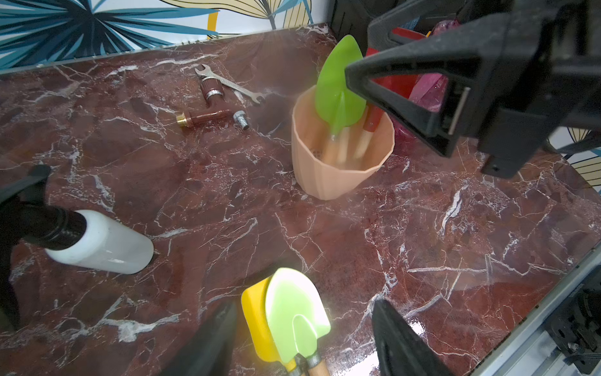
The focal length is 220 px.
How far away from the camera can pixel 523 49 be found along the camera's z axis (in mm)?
80

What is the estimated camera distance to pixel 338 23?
51.9cm

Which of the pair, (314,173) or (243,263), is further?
(243,263)

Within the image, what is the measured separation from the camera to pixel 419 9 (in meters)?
0.14

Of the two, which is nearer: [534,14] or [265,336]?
[534,14]

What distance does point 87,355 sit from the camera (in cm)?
25.1

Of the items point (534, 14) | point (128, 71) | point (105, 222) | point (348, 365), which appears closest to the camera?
point (534, 14)

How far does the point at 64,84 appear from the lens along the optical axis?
0.38 meters

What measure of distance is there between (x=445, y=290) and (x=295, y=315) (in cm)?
24.1

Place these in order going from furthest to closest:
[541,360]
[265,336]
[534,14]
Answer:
1. [541,360]
2. [265,336]
3. [534,14]

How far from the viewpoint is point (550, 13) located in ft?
0.27

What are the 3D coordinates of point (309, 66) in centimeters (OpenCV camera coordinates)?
(2.2, -26.1, 49.5)

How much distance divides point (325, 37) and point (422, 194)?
428 mm

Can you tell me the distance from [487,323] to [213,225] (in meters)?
0.44

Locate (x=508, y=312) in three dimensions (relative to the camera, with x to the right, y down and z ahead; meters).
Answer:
(0.331, 0.185, 0.341)

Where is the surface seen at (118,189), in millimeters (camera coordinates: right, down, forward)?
(-271, 2, 327)

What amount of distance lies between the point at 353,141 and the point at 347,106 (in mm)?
49

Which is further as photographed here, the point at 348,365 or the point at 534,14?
the point at 348,365

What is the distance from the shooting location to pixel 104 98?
15.11 inches

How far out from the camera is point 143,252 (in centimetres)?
27.8

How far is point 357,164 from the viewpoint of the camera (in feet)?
1.11

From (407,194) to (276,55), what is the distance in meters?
0.40

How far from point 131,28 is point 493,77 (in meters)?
0.59
